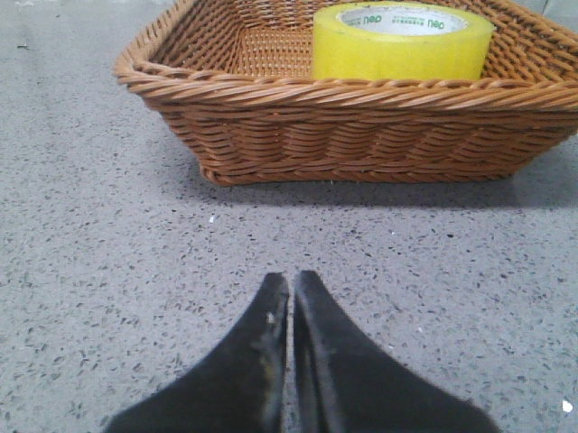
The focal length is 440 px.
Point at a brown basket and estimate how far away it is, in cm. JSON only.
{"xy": [343, 136], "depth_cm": 20.6}
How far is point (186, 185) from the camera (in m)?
0.242
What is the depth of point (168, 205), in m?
0.227
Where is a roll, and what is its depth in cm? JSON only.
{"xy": [404, 43], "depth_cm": 24.3}
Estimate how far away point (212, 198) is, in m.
0.232
